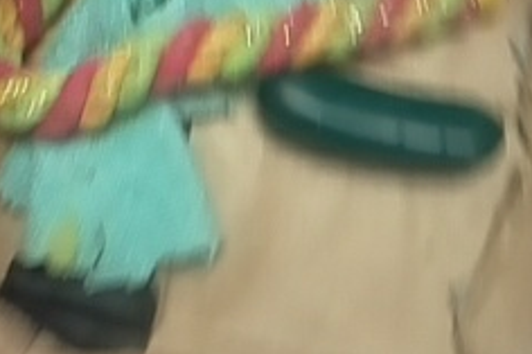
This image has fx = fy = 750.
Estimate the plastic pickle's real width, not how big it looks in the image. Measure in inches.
1.0
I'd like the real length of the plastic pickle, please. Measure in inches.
3.0
